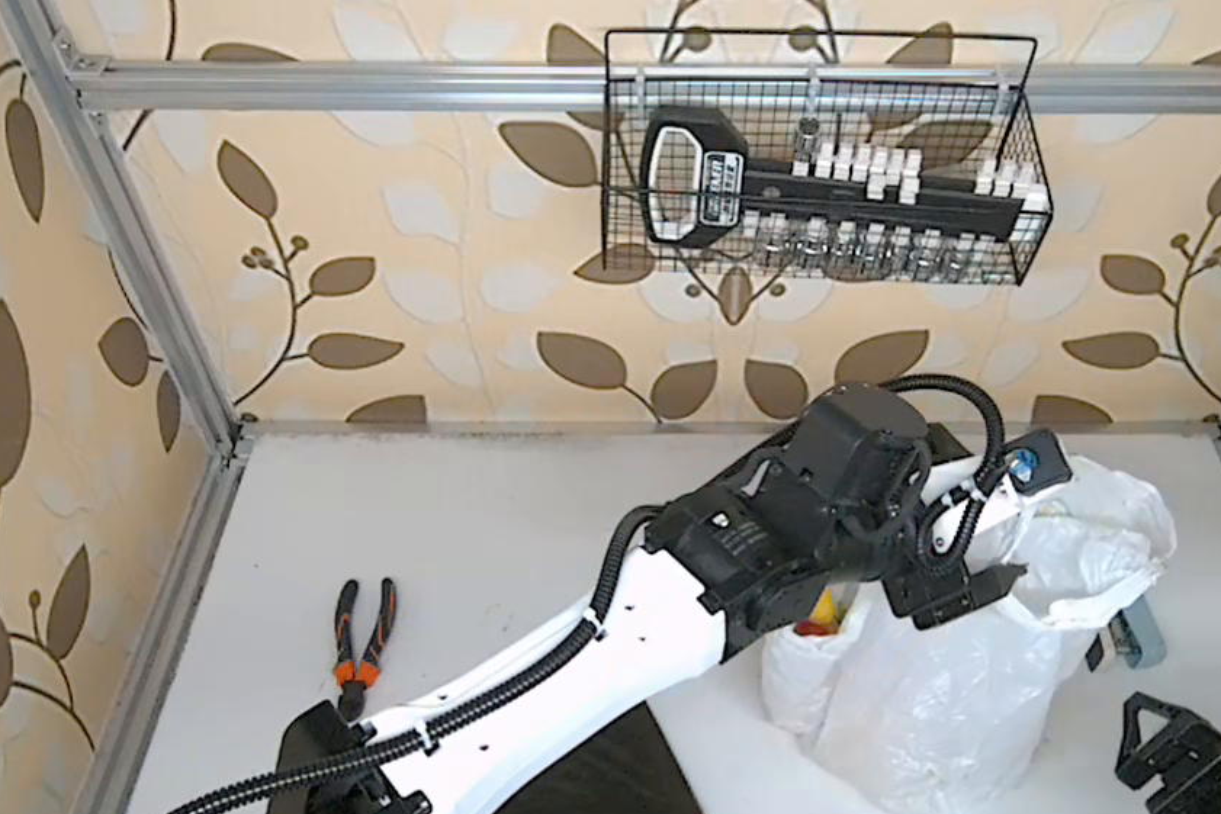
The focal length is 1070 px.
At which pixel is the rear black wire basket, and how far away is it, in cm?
(924, 182), 83.0 cm
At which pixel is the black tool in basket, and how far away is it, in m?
(700, 189), 0.867 m
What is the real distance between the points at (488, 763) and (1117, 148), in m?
0.851
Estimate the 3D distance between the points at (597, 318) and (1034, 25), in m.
0.495
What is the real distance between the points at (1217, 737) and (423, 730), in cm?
50.8
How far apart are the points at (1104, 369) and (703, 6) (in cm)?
60.6
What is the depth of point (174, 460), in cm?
118.7
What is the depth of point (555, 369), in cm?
120.7
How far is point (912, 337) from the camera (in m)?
1.171
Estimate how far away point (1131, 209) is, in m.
1.041
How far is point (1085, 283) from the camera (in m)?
1.109
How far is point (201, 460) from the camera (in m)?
1.269
